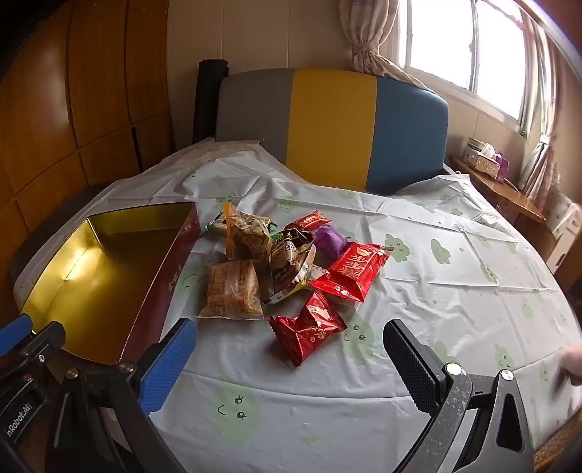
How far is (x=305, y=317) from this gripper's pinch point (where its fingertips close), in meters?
0.09

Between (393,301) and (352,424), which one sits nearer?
(352,424)

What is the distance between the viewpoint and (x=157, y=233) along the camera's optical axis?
13.61 inches

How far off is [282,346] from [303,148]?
0.90 m

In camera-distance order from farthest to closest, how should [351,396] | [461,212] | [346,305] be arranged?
[461,212] → [346,305] → [351,396]

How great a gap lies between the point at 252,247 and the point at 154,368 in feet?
0.70

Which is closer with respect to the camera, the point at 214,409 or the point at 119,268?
the point at 214,409

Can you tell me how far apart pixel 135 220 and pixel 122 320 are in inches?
8.02

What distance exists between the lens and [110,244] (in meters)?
0.33

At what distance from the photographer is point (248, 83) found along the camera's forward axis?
0.82 metres

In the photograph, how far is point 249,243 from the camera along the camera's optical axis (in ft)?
0.89

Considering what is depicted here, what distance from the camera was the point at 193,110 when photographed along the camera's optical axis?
1.13m

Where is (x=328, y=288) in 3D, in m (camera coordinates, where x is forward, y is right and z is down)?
(0.241, 0.043, 0.038)

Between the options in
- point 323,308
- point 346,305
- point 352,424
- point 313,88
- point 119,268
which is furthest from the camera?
point 313,88

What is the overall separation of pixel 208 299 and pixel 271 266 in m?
0.08

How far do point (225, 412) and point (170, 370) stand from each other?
12.0 cm

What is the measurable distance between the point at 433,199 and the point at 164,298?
0.91 meters

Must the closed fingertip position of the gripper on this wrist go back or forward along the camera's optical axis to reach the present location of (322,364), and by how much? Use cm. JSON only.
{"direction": "forward", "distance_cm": 6.9}

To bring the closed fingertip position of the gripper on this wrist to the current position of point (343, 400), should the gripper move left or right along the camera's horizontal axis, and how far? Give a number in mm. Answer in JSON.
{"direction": "right", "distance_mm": 48}

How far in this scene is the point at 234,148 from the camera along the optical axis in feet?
2.47

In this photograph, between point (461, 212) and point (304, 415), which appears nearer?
point (304, 415)

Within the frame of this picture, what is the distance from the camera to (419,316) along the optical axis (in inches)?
9.55

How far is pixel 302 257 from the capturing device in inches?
9.73

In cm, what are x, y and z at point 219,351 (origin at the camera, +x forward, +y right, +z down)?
(20.1, -7.0, 9.7)

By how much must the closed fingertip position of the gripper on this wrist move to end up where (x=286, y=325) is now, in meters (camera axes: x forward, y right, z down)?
(0.070, -0.004, 0.029)

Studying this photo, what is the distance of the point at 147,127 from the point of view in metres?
0.97

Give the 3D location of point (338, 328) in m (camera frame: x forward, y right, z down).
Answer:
(0.213, 0.049, 0.074)
